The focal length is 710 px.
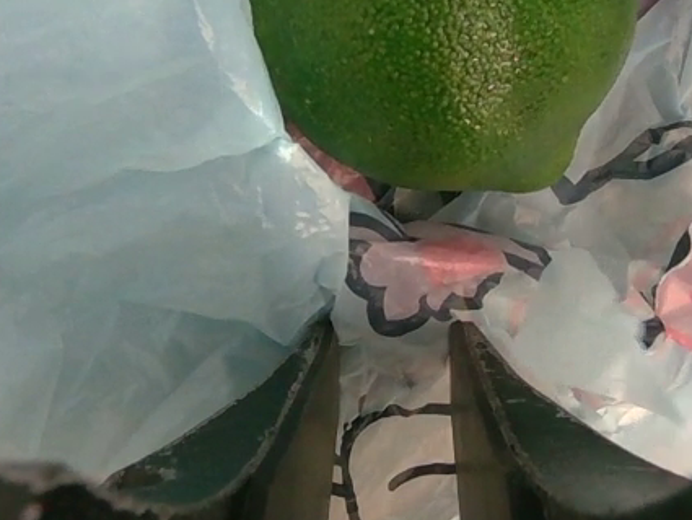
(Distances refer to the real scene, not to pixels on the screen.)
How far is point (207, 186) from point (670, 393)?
4.97 inches

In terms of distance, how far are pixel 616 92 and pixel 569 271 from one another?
0.141 ft

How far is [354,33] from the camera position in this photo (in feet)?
0.332

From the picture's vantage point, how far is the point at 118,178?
0.369 feet

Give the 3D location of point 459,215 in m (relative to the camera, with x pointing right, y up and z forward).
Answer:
(0.023, 0.009, 0.142)

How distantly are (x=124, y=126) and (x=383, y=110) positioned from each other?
3.9 cm

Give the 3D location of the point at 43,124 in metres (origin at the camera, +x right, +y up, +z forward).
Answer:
(-0.045, 0.020, 0.110)

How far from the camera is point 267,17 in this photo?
0.346ft

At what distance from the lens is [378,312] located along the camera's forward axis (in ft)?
0.433

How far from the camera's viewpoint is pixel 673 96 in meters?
0.158

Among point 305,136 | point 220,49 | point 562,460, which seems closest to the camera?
point 562,460

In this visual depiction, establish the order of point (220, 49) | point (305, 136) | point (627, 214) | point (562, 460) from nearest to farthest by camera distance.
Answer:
point (562, 460) < point (220, 49) < point (305, 136) < point (627, 214)

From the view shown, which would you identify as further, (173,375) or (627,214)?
(627,214)

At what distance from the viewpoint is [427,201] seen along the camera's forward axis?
5.57 inches

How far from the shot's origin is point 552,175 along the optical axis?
0.411 ft

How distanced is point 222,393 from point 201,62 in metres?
0.058

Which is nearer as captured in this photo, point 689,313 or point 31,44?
point 31,44

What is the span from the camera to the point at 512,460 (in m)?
0.077

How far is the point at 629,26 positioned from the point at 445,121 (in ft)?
0.124

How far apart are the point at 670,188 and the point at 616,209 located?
1.5cm

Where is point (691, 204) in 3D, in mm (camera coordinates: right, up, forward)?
(84, 13, 164)

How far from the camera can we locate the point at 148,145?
109 millimetres
